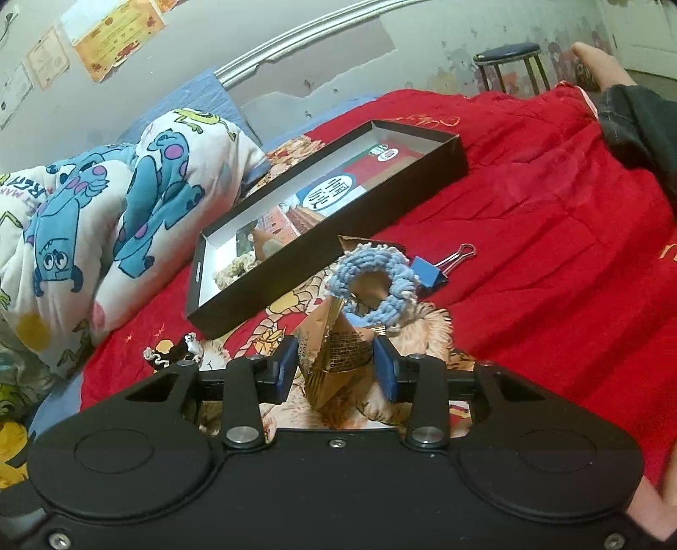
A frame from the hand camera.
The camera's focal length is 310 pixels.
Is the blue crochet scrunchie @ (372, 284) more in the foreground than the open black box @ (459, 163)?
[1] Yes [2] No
[1]
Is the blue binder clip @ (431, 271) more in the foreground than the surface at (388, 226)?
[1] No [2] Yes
[2]
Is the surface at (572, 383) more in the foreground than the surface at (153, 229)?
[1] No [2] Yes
[2]
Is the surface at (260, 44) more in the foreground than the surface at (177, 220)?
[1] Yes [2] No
[2]
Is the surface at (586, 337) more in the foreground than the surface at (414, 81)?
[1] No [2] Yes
[2]
